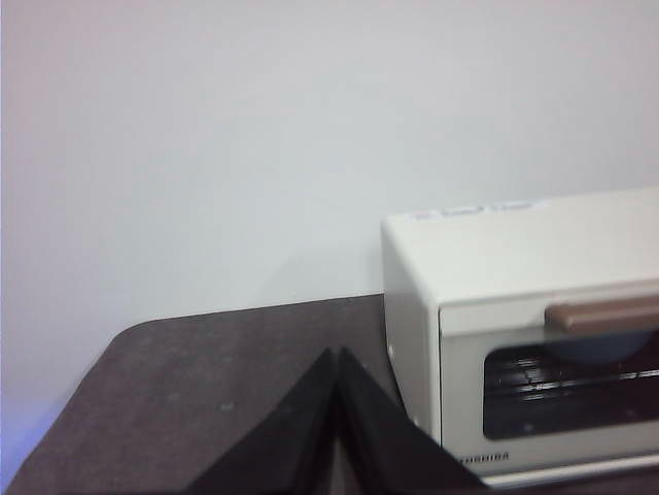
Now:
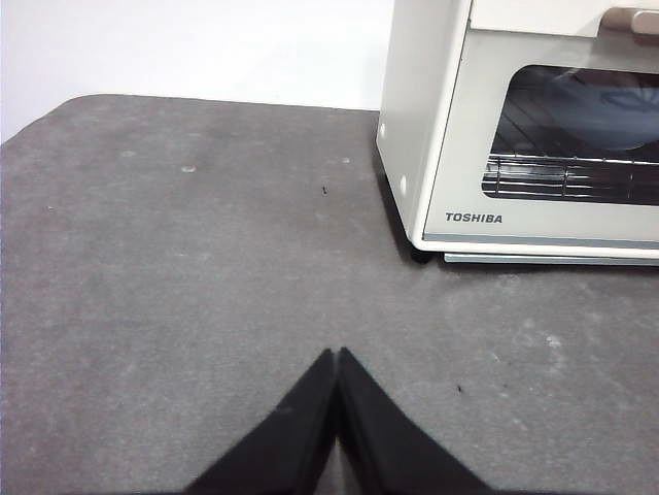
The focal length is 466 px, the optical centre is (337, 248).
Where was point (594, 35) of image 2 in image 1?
[542, 323]
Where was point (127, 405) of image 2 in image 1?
out of view
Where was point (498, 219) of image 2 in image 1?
[506, 455]
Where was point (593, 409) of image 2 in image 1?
out of view
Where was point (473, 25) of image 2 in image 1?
[444, 335]
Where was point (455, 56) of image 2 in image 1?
[435, 353]
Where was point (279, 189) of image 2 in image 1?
hidden
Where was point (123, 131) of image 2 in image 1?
[166, 367]
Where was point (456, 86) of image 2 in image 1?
[442, 371]
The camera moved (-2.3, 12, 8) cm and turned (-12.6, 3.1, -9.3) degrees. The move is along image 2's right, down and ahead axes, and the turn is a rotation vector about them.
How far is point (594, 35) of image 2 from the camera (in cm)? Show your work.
Same point in image 1: (542, 323)
Lens distortion: small
Without the rotation = (542, 323) rotated by (12.6, -3.1, 9.3) degrees = (503, 249)
Shift in y = 249 − 35 = 214 px
Pixels from centre = 249 − 248 = 1 px
Depth = (focal length × move down − pixels from centre × move ahead) / shift = (466 × 12 − 1 × 8) / 214 = (5592 − 8) / 214 = 5584 / 214 = 26.1 cm
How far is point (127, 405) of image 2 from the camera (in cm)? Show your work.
Same point in image 1: out of view, so can't triangulate
Depth ≈ 24.8 cm
